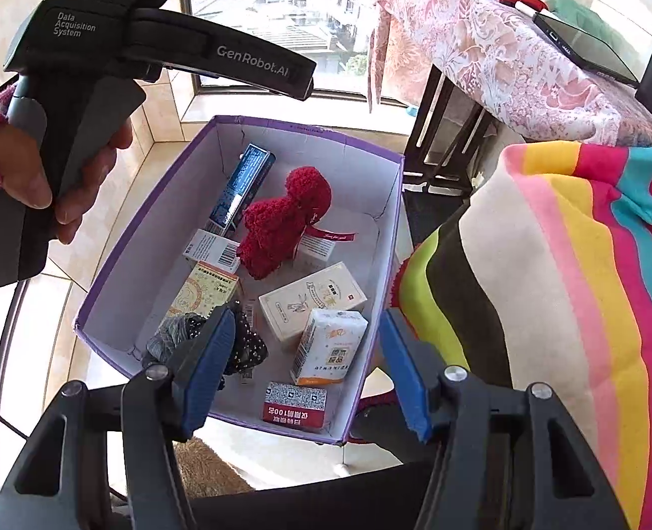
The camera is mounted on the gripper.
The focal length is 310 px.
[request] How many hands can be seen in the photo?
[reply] One hand can be seen.
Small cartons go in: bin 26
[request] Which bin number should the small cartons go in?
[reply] The small cartons should go in bin 26.
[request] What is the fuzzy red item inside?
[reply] A white box with a purple rim
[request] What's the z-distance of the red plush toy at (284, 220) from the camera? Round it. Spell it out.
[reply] thirty-two centimetres
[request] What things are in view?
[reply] A large open box, small cartons, a red fuzzy item, a striped cloth, a floral cloth, a dark chair, a tablet-like device and black grippers with blue pads
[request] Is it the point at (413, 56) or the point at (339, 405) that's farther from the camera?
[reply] the point at (413, 56)
